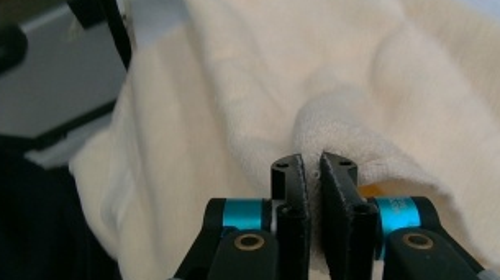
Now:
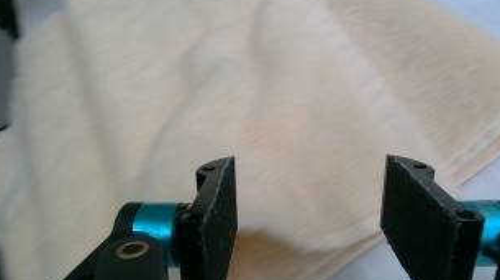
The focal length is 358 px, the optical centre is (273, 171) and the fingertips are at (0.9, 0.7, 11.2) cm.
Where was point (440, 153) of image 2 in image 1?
out of view
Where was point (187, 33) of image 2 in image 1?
[306, 64]
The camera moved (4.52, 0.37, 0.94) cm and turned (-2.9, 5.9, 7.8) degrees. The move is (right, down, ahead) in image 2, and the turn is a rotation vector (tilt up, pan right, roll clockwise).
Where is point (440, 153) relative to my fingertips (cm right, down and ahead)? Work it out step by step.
Match in image 1: out of view, so can't triangulate
Depth ~ 16.2 cm
Right of the camera = (x - centre x) * depth / focal length = (440 - 273) * 16.2 / 358 = 7.6 cm
Down from the camera = (y - centre y) * depth / focal length = (153 - 171) * 16.2 / 358 = -0.8 cm
From the fingertips = (right, down, depth) - fingertips = (7.6, -0.8, 16.2) - (0.9, 0.7, 11.2) = (6.7, -1.5, 5.0) cm
Would the fingertips close on that exact spot? no
